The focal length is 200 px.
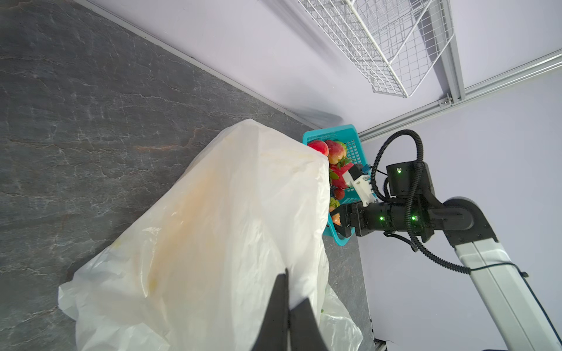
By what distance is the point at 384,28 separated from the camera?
0.381 m

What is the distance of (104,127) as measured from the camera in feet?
0.917

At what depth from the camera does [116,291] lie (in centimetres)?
23.7

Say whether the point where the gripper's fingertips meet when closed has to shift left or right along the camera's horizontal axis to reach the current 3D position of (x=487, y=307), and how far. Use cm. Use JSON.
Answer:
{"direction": "right", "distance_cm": 30.3}

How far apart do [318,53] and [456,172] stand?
0.574 metres

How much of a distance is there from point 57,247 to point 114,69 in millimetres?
242

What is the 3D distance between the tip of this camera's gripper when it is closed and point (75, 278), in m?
0.279

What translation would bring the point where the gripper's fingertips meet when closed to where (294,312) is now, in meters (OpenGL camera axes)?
(0.004, 0.005, 0.024)

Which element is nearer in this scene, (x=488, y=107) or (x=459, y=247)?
(x=459, y=247)

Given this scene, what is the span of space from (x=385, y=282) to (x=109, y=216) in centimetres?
82.5

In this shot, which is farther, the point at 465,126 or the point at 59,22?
the point at 465,126

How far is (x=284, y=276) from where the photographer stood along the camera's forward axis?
89mm

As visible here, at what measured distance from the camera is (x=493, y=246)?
289 millimetres

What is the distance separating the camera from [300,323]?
0.215 feet

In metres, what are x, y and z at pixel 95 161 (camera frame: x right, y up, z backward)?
(-0.253, 0.014, -0.264)

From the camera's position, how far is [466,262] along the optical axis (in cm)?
30.4

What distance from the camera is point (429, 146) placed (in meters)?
0.700

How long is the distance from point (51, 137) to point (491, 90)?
99.5 centimetres

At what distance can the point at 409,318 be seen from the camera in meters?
0.667

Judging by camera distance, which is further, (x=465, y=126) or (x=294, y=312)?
(x=465, y=126)

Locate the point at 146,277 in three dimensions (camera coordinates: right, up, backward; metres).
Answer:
(-0.177, -0.125, -0.252)

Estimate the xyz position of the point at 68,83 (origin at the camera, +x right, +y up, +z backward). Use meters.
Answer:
(-0.288, 0.112, -0.264)

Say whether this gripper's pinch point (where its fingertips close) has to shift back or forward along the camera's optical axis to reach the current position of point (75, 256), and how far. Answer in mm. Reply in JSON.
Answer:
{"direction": "forward", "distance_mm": 137}

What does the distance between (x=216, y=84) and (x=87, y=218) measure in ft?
1.052

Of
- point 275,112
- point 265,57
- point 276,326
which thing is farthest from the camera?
point 275,112

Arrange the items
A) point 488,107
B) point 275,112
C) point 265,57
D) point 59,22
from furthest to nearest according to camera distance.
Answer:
point 488,107, point 275,112, point 265,57, point 59,22

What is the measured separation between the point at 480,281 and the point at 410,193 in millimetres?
147
